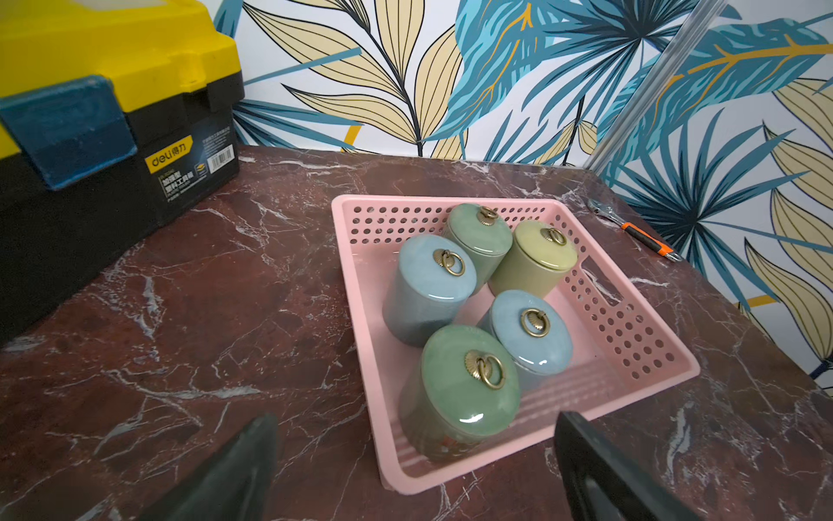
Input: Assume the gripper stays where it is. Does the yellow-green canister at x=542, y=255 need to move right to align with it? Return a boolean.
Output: False
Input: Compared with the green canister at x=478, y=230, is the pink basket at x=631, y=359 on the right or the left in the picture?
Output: Right
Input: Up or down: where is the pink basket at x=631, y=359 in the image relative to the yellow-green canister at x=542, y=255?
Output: Down
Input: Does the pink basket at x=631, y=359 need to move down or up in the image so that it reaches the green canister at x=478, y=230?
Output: Up
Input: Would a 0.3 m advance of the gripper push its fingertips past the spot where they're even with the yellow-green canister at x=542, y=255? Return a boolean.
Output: True
